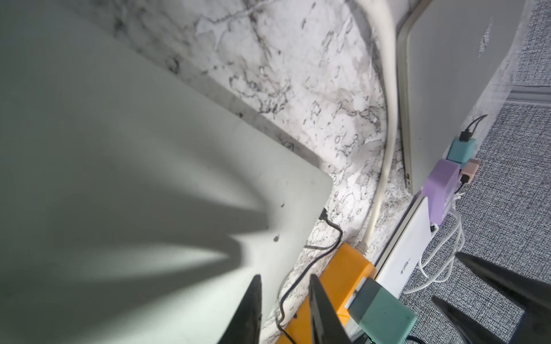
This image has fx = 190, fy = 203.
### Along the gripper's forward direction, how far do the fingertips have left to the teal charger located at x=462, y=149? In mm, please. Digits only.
258

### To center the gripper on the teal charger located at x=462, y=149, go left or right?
right

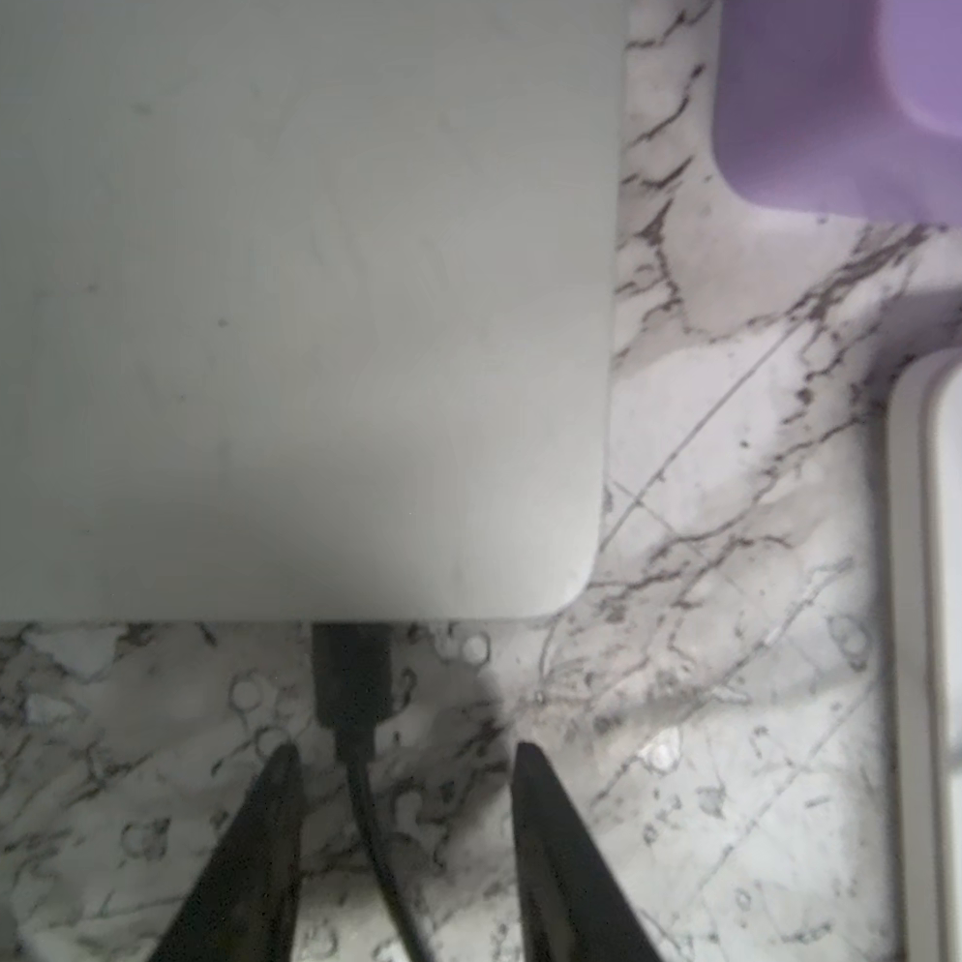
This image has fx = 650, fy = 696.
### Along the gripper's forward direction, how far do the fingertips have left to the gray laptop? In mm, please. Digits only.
17

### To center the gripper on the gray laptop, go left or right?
left

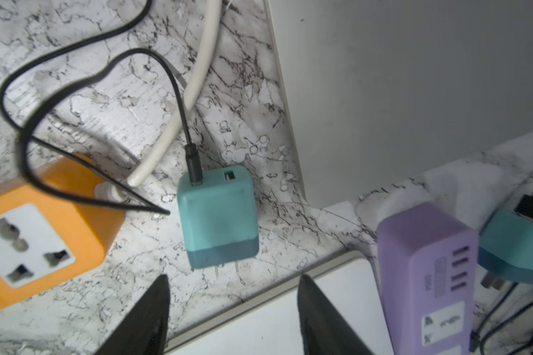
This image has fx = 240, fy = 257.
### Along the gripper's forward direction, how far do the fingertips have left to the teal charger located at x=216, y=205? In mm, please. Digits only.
36

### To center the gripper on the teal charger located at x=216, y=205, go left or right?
left

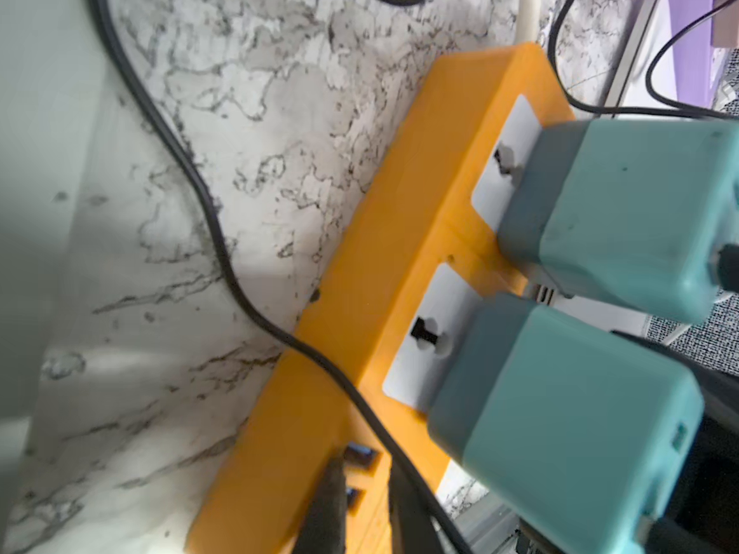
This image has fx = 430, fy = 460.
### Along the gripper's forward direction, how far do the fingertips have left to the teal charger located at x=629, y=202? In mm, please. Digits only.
32

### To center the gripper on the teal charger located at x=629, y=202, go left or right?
right

